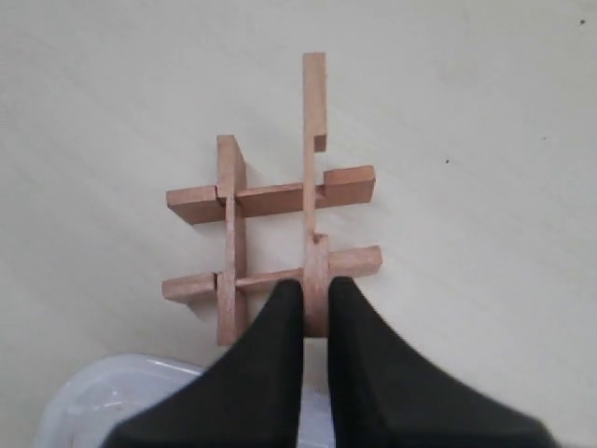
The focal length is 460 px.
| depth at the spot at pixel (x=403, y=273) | 17.5 centimetres |
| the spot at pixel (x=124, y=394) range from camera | 16.5 centimetres |
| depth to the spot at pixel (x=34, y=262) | 18.6 centimetres |
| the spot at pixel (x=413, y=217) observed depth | 18.1 centimetres |
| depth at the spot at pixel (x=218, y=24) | 21.3 centimetres |
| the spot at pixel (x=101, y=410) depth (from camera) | 16.5 centimetres |
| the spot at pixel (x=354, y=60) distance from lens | 20.3 centimetres |
